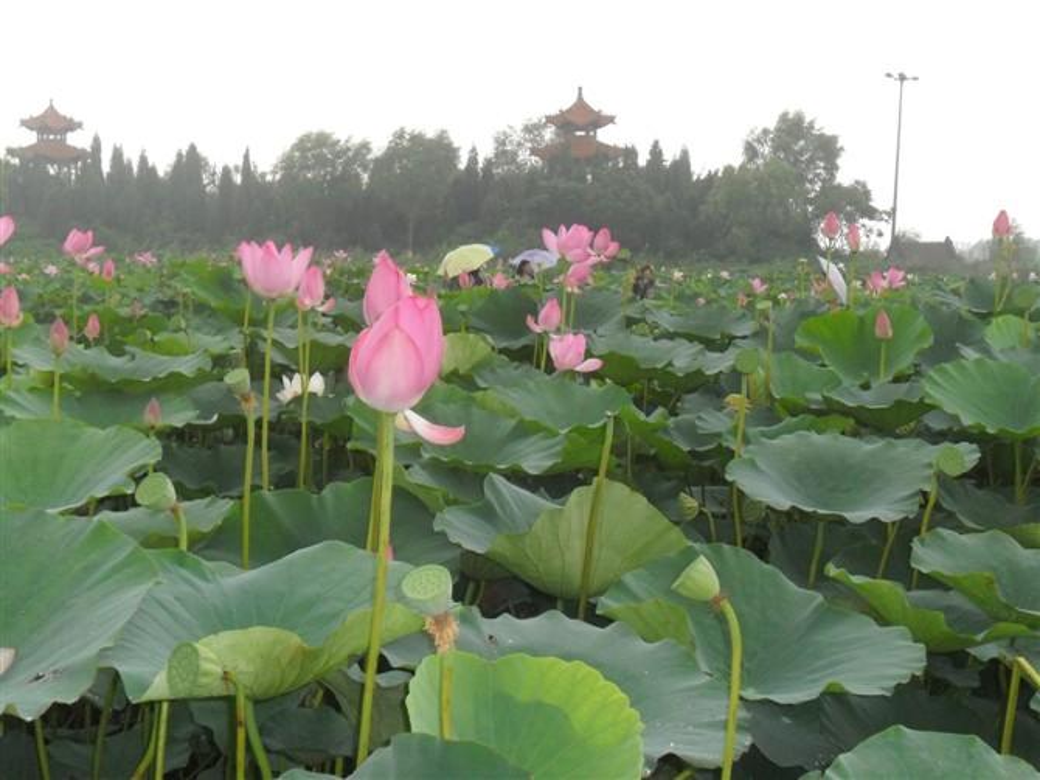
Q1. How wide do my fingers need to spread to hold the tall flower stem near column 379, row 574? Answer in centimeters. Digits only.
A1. 1

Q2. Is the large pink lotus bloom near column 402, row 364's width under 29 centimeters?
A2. Yep

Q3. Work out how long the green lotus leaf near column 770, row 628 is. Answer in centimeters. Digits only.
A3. 41

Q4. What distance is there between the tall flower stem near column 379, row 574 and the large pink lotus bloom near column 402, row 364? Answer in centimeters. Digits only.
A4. 26

